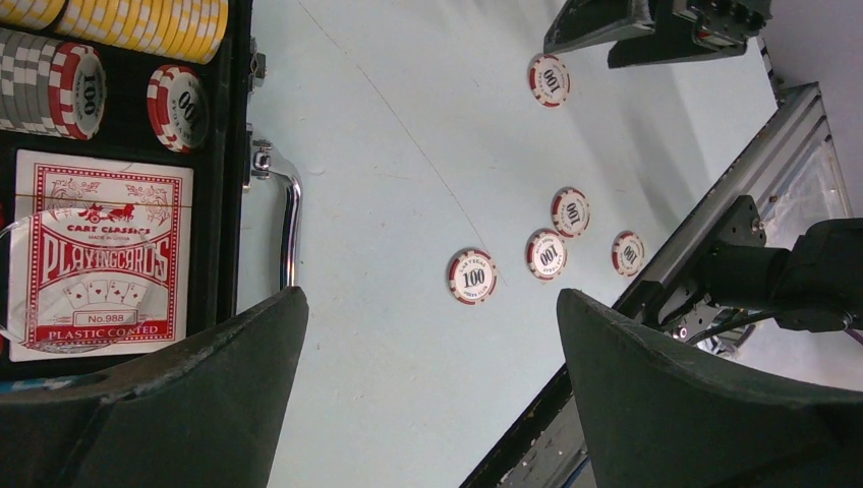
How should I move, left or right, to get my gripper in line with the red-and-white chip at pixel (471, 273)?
right
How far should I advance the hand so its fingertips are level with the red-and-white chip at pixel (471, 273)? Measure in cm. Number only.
10.5
